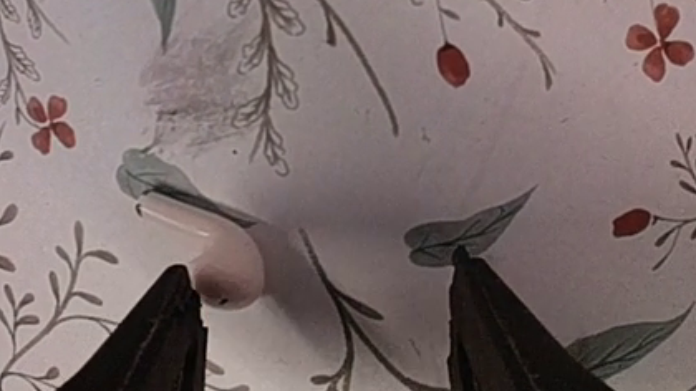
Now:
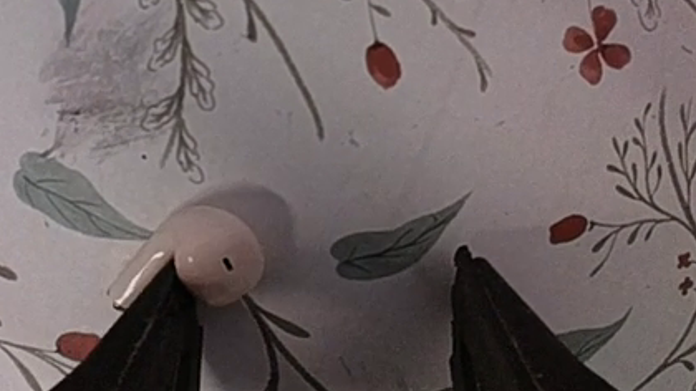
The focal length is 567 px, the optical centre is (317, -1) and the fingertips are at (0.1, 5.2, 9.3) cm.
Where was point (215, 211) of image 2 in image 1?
[298, 201]
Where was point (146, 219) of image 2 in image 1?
[236, 208]
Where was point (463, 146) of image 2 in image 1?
[528, 141]
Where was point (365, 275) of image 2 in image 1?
[436, 263]
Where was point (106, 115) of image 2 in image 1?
[200, 114]
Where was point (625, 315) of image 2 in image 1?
[688, 310]
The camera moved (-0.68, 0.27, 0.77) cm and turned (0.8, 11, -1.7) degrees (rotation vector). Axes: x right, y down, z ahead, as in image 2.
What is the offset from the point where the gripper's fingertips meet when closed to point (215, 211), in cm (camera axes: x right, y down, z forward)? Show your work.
Same point in image 1: (298, 201)
Lens distortion: too large to triangulate
Depth by eye ≈ 9.6 cm
Right of the camera ≈ -1.8 cm
Down from the camera ≈ 3.8 cm
From the fingertips = (right, down, depth) − fingertips = (-1.8, 3.8, 9.6) − (0.1, 5.2, 9.3) = (-1.9, -1.4, 0.3) cm
Between the fingers? maybe
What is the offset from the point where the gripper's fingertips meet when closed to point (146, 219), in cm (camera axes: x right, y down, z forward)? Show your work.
Same point in image 1: (236, 208)
Lens distortion: too large to triangulate
Depth by eye ≈ 9.6 cm
Right of the camera ≈ -3.2 cm
Down from the camera ≈ 4.1 cm
From the fingertips = (right, down, depth) − fingertips = (-3.2, 4.1, 9.6) − (0.1, 5.2, 9.3) = (-3.3, -1.1, 0.3) cm
Between the fingers? maybe
